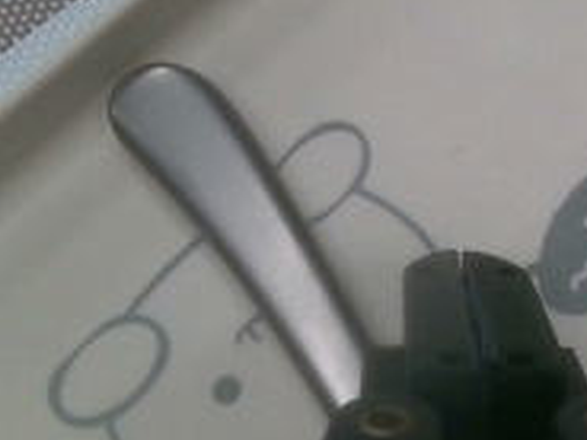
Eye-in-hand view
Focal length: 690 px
### What distance is the surface at (33, 125) from the camera at?
Approx. 4.9 inches

### Estimate depth: the surface at (585, 247).
Approx. 4.4 inches

### Looking at this photo, what's the depth of the surface at (193, 240)?
Approx. 4.8 inches

### More than 8 inches between the camera and the surface at (49, 374)? (Y/N)
N

### Please compute the straight-line distance between the surface at (193, 240) and the surface at (448, 141).
Approx. 1.9 inches

### what is distance of the surface at (11, 361) to the camera
Approx. 4.7 inches

### Check whether the distance from the camera to the surface at (448, 141) is below 3.2 inches. (Y/N)
N

